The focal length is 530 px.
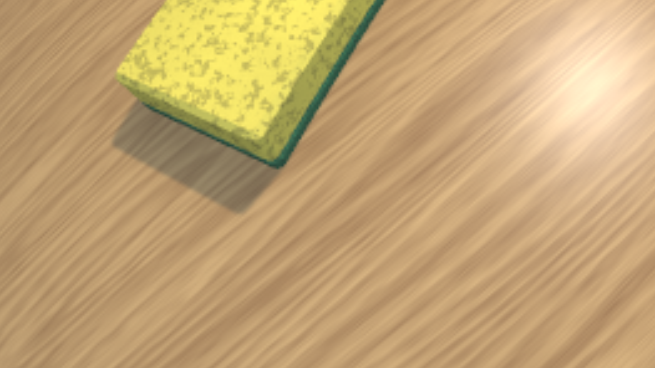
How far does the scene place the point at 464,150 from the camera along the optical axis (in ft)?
0.506

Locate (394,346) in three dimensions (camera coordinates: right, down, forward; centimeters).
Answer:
(1.8, 4.4, 14.0)

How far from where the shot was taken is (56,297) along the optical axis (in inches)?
6.63

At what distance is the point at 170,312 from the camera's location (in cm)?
15.7

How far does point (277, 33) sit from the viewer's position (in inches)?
5.97

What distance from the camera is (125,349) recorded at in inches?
6.16

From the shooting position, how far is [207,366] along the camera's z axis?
0.149m

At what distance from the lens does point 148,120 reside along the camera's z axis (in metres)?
0.182

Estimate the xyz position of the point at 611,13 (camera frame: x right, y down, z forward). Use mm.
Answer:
(96, -60, 159)

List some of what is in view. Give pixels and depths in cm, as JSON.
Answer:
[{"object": "sponge", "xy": [270, 18], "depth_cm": 15.4}]

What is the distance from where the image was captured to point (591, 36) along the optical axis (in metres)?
0.158
